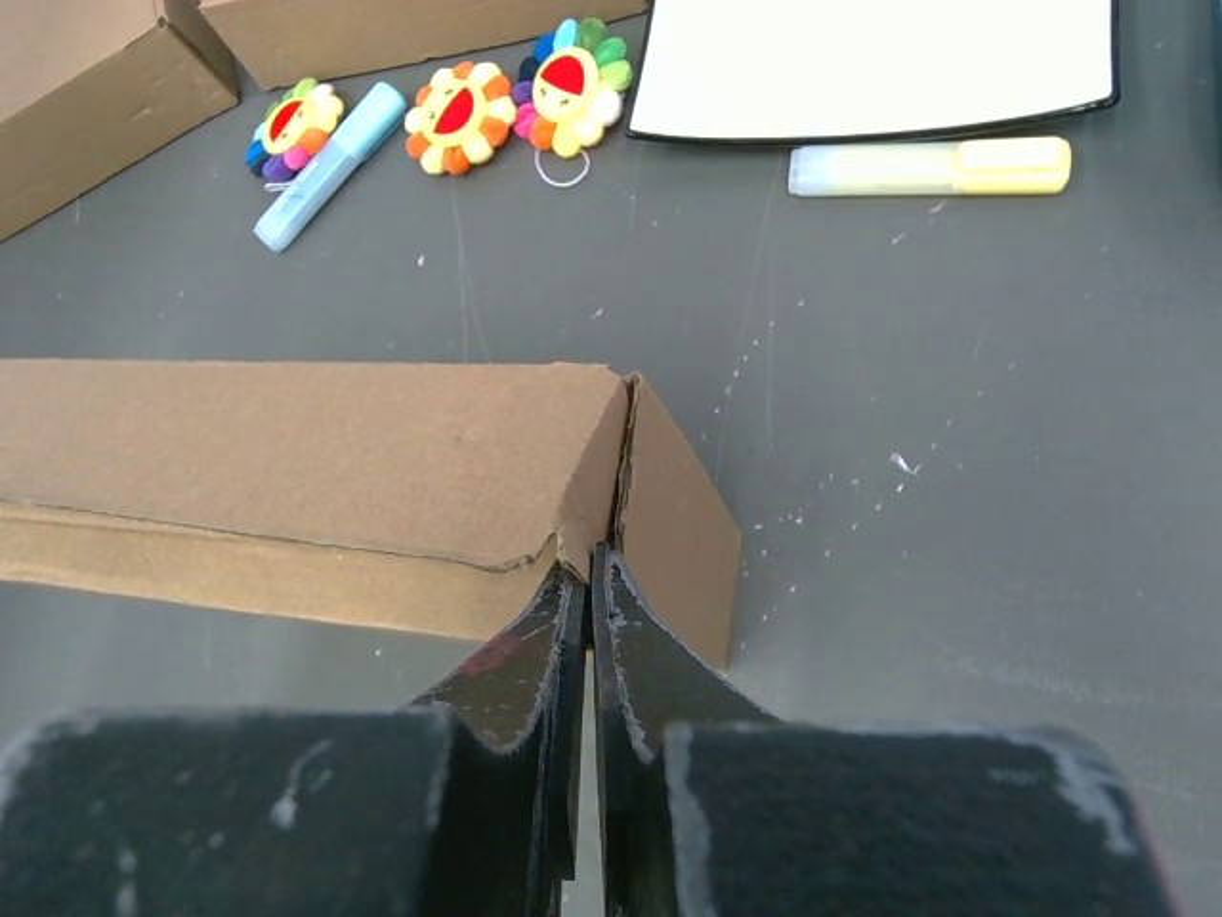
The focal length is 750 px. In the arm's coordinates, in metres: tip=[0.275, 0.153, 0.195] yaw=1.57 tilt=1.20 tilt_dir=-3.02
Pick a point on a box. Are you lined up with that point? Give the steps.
Box: pixel (375, 495)
Going straight down, the gripper lands at: (710, 633)
Offset right in the image ≈ -0.046 m
Offset up in the image ≈ 0.015 m
Image right, in the arm's axes = (cos(yaw), sin(yaw)) = (cos(1.57), sin(1.57)) = (0.001, 1.000)
Image up, in the arm's axes = (-sin(yaw), cos(yaw)) = (-1.000, 0.001)
Move = offset right * image right + offset up * image up = -0.046 * (0.001, 1.000) + 0.015 * (-1.000, 0.001) = (-0.015, -0.046) m
Target = tip + move = (0.275, 0.153) + (-0.015, -0.046) = (0.260, 0.107) m
Distance to move = sqrt((-0.015)^2 + (-0.046)^2) = 0.048 m
Lined up (within 0.02 m)? 0.048 >= 0.02, so no
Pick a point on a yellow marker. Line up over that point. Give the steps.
Yellow marker: pixel (1024, 163)
Going straight down, the gripper lands at: (710, 633)
Offset right in the image ≈ 0.141 m
Offset up in the image ≈ 0.192 m
Image right, in the arm's axes = (cos(yaw), sin(yaw)) = (cos(1.57), sin(1.57)) = (0.001, 1.000)
Image up, in the arm's axes = (-sin(yaw), cos(yaw)) = (-1.000, 0.001)
Move = offset right * image right + offset up * image up = 0.141 * (0.001, 1.000) + 0.192 * (-1.000, 0.001) = (-0.192, 0.141) m
Target = tip + move = (0.275, 0.153) + (-0.192, 0.141) = (0.083, 0.294) m
Distance to move = sqrt((-0.192)^2 + 0.141^2) = 0.238 m
Lined up before the move (within 0.02 m)? 0.238 >= 0.02, so no
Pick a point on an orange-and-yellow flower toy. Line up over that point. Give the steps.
Orange-and-yellow flower toy: pixel (461, 119)
Going straight down, the gripper lands at: (710, 633)
Offset right in the image ≈ -0.126 m
Offset up in the image ≈ 0.279 m
Image right, in the arm's axes = (cos(yaw), sin(yaw)) = (cos(1.57), sin(1.57)) = (0.001, 1.000)
Image up, in the arm's axes = (-sin(yaw), cos(yaw)) = (-1.000, 0.001)
Move = offset right * image right + offset up * image up = -0.126 * (0.001, 1.000) + 0.279 * (-1.000, 0.001) = (-0.279, -0.126) m
Target = tip + move = (0.275, 0.153) + (-0.279, -0.126) = (-0.004, 0.027) m
Distance to move = sqrt((-0.279)^2 + (-0.126)^2) = 0.306 m
Lined up before the move (within 0.02 m)? 0.306 >= 0.02, so no
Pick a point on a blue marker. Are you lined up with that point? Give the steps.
Blue marker: pixel (363, 132)
Going straight down, the gripper lands at: (710, 633)
Offset right in the image ≈ -0.191 m
Offset up in the image ≈ 0.289 m
Image right, in the arm's axes = (cos(yaw), sin(yaw)) = (cos(1.57), sin(1.57)) = (0.001, 1.000)
Image up, in the arm's axes = (-sin(yaw), cos(yaw)) = (-1.000, 0.001)
Move = offset right * image right + offset up * image up = -0.191 * (0.001, 1.000) + 0.289 * (-1.000, 0.001) = (-0.289, -0.191) m
Target = tip + move = (0.275, 0.153) + (-0.289, -0.191) = (-0.014, -0.038) m
Distance to move = sqrt((-0.289)^2 + (-0.191)^2) = 0.346 m
Lined up (within 0.02 m)? 0.346 >= 0.02, so no
